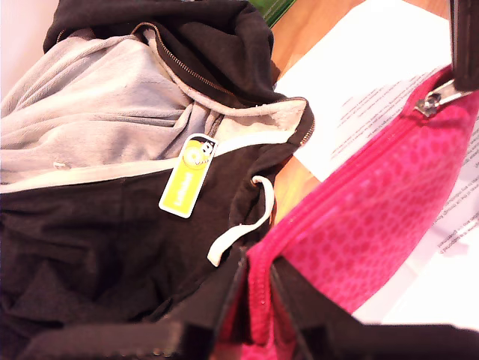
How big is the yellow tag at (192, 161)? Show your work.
Physical size ≈ 10.0 cm
Opposite edges: (173, 213), (203, 134)
Size in pixels = sqrt((203 - 173)^2 + (213 - 134)^2) = 85 px
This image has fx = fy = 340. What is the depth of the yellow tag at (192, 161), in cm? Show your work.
Depth = focal length * physical size / size in pixels = 340 * 10.0 / 85 = 40.0 cm
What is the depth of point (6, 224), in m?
0.313
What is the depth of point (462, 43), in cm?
14.7
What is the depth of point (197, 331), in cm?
6.5
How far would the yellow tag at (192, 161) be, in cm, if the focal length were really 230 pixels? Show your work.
Depth = focal length * physical size / size in pixels = 230 * 10.0 / 85 = 27.1 cm
